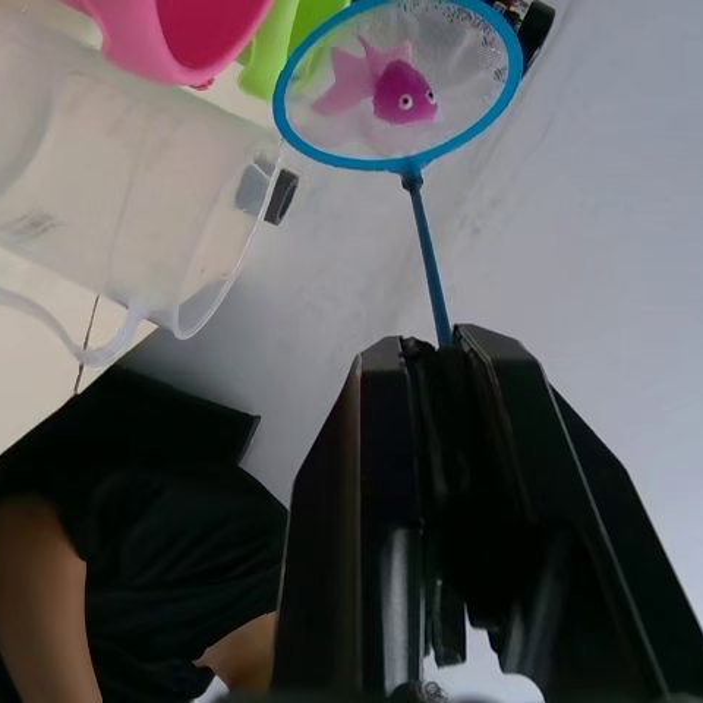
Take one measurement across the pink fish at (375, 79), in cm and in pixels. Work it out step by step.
Actual size ≈ 3.1 cm
Endpoints: (332, 72), (429, 88)
Apparent size = √((429 − 332)² + (88 − 72)²) = 98 px
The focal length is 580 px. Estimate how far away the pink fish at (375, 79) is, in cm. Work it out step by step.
Distance from the camera = focal length × actual size ÷ apparent size = 580 × 3.1 ÷ 98 = 18.3 cm
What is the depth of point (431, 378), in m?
0.077
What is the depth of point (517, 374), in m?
0.072
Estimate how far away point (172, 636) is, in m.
0.825
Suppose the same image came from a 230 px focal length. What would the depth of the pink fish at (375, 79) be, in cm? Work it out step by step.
Distance from the camera = focal length × actual size ÷ apparent size = 230 × 3.1 ÷ 98 = 7.3 cm
